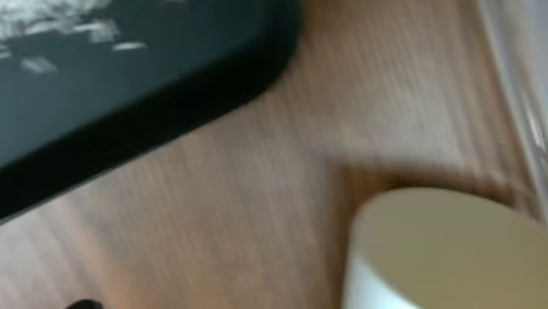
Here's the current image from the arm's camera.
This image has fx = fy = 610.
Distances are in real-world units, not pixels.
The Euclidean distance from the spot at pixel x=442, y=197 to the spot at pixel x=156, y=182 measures 4.0 in.
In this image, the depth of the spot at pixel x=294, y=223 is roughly 8.9 in.
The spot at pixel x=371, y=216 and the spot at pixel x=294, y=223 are 1.4 in apart.
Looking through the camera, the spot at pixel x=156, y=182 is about 8.8 in away.
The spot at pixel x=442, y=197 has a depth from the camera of 8.4 in.
